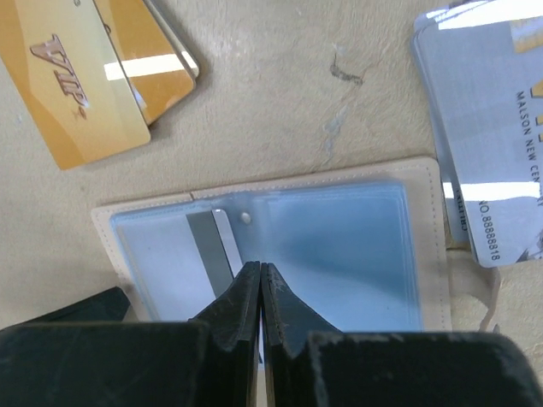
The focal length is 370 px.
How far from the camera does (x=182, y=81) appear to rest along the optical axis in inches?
5.54

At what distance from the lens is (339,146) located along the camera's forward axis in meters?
0.146

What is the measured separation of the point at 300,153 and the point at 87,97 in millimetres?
91

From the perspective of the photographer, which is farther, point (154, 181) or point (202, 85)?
point (154, 181)

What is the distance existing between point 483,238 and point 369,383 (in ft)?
0.393

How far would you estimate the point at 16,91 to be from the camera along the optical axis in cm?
17.2

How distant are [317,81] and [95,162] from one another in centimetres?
11.1

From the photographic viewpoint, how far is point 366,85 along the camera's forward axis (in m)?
0.134

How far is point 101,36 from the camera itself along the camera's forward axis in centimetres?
14.1

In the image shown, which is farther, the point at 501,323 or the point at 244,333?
the point at 501,323

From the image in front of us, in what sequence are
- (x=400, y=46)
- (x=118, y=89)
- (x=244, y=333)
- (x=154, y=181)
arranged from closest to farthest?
(x=244, y=333) → (x=400, y=46) → (x=118, y=89) → (x=154, y=181)

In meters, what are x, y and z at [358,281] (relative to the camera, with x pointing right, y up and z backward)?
(0.038, -0.034, -0.163)

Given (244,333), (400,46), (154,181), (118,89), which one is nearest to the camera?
(244,333)

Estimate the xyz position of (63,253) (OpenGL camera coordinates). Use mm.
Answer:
(-117, -28, -206)

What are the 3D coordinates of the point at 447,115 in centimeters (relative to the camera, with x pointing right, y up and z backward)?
(5.6, 2.8, -11.8)

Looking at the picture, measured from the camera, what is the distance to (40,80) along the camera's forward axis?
6.08 inches

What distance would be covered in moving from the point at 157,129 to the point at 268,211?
0.060 m

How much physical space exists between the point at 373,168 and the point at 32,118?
0.524 feet

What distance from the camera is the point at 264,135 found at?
151mm

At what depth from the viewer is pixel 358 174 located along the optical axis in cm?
14.5

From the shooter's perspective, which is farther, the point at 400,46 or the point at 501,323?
the point at 501,323

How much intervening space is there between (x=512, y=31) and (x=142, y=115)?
12.9 cm

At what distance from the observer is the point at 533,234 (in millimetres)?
125
